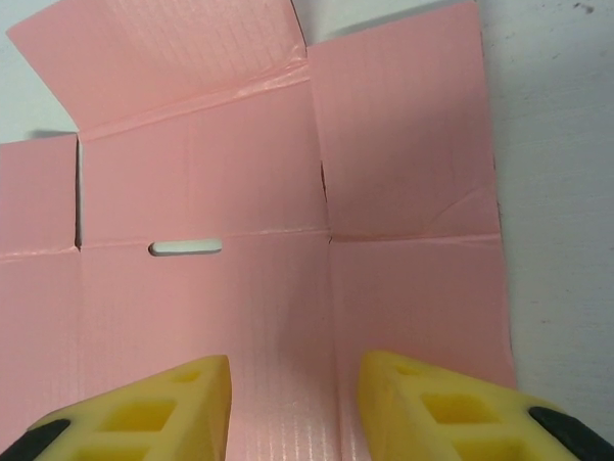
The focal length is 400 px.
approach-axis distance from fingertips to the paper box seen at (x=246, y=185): 30 millimetres.
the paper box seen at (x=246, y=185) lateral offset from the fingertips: Left 12 millimetres.
